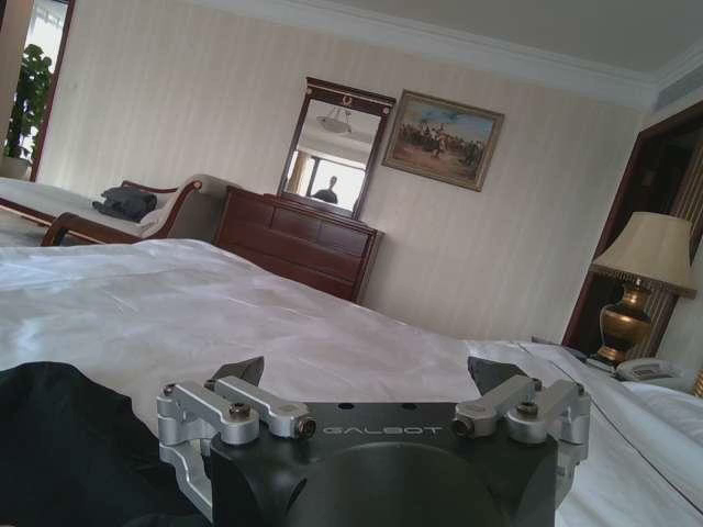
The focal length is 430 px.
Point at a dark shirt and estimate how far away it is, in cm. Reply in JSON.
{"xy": [325, 194], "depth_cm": 351.5}
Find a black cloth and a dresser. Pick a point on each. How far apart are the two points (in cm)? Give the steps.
Black cloth: pixel (130, 203), depth ≈ 325.0 cm
Dresser: pixel (321, 249), depth ≈ 307.1 cm
Gap across the image ≈ 150.6 cm
Depth gap = 325.0 - 307.1 = 17.9 cm
Distance = sqrt(gap across the image^2 + depth gap^2) = sqrt(150.6^2 + 17.9^2) = 151.7 cm
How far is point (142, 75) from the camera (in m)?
3.770
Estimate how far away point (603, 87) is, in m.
3.130
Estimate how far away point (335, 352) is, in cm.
87.0
